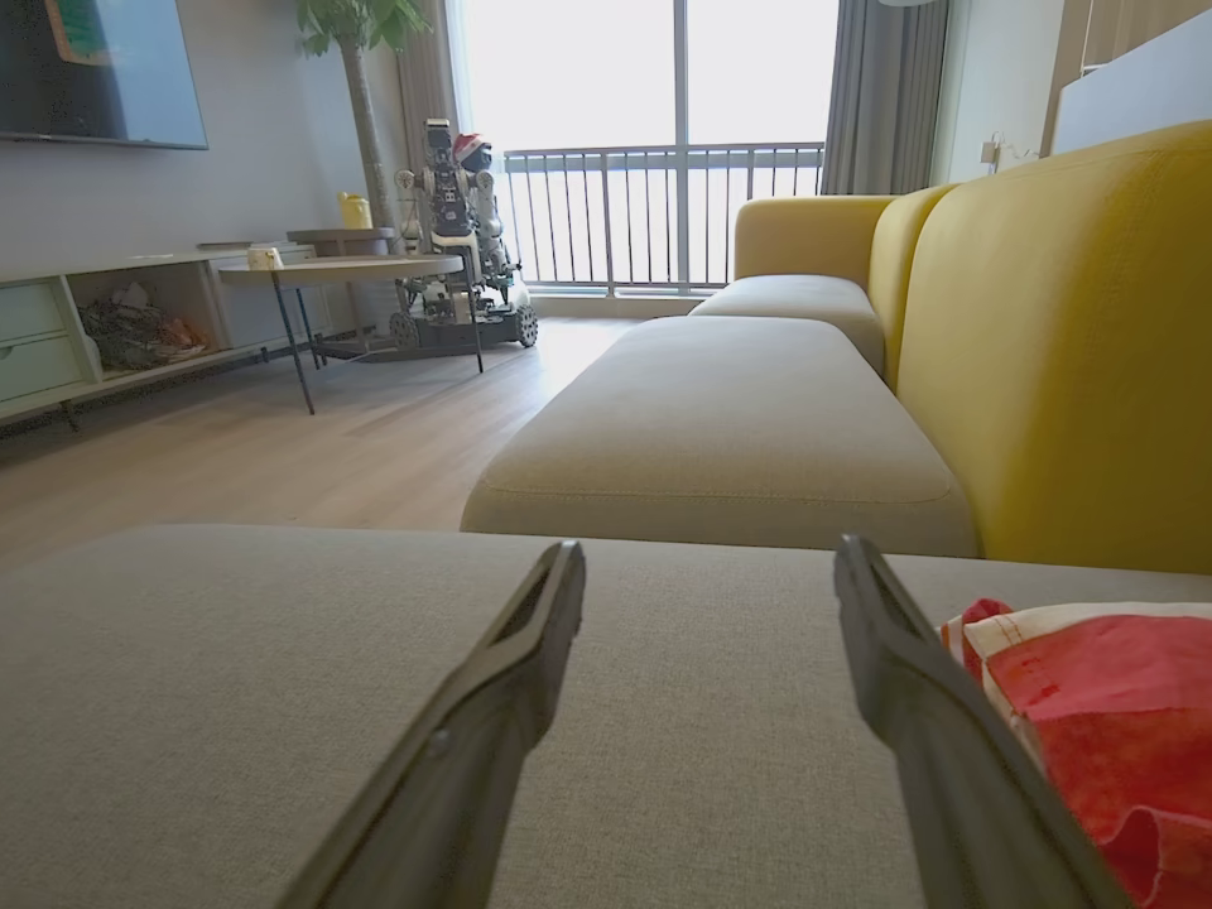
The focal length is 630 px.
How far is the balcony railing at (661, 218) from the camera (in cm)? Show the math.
Actual size ≈ 80.5 cm
Endpoints: (660, 147), (663, 289)
Size in pixels = √((663 − 660)² + (289 − 147)²) = 142 px
Depth = focal length × actual size / size in pixels = 630 × 80.5 / 142 = 357.1 cm
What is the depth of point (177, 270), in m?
2.24
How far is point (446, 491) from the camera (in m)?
1.49
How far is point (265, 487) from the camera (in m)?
1.54
